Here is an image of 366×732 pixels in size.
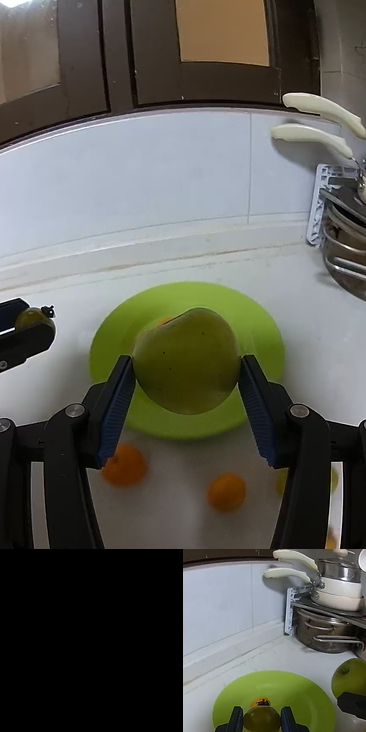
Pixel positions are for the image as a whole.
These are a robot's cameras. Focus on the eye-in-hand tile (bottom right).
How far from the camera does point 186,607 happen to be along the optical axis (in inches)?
12.32

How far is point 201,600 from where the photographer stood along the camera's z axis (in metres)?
0.336

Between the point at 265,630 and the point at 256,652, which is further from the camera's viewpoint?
the point at 265,630

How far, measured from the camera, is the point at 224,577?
360 mm

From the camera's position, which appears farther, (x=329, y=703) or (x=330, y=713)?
(x=329, y=703)

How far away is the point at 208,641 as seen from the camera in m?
0.384

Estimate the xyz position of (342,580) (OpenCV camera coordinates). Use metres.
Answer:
(0.193, -0.177, 0.429)

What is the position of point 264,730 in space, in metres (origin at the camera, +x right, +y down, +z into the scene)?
(-0.006, 0.061, 0.103)

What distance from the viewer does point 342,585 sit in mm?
425

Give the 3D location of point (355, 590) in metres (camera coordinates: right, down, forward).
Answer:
(0.230, -0.150, 0.428)

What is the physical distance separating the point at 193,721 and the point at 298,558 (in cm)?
44.8

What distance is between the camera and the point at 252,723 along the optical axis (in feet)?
0.342

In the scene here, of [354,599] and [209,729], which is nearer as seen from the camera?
[209,729]

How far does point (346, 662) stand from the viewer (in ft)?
0.514

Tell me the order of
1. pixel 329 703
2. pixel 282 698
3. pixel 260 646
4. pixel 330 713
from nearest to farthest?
pixel 330 713
pixel 329 703
pixel 282 698
pixel 260 646

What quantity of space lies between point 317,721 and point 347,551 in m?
0.471

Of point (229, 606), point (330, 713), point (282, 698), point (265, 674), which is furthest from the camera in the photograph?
point (229, 606)

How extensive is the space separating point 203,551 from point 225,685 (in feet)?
1.110

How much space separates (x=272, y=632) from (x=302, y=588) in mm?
186

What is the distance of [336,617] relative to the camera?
435 millimetres

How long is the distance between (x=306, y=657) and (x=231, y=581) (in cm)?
28.6

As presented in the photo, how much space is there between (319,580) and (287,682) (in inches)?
12.13

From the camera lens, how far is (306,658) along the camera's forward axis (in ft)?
1.532
